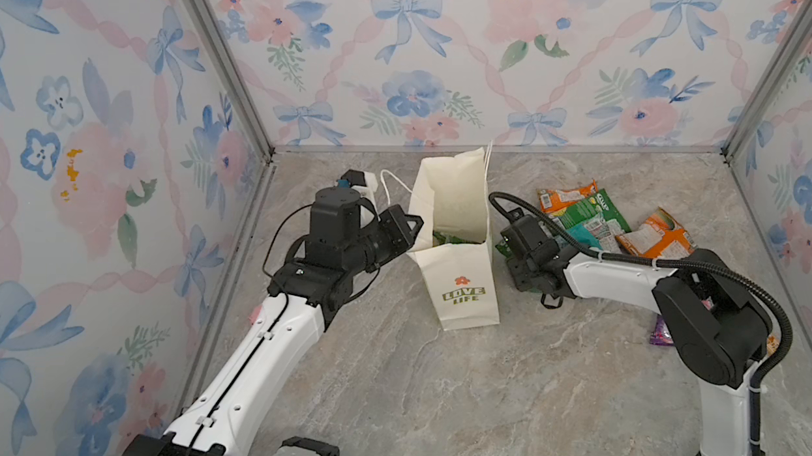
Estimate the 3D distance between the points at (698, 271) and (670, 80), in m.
0.677
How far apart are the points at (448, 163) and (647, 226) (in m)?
0.462
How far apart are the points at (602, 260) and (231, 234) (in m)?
0.862
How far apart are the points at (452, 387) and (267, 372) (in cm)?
45.3
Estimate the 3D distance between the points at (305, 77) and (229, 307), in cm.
52.2
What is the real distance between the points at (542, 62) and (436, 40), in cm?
23.7
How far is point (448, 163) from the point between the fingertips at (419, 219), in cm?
12.4
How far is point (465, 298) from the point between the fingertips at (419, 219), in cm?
16.6
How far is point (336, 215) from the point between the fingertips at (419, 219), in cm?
23.3
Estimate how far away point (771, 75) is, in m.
1.072
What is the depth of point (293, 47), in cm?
104.8
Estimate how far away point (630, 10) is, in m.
0.989
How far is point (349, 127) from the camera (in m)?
1.227
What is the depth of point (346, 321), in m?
0.942
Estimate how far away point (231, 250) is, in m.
1.100
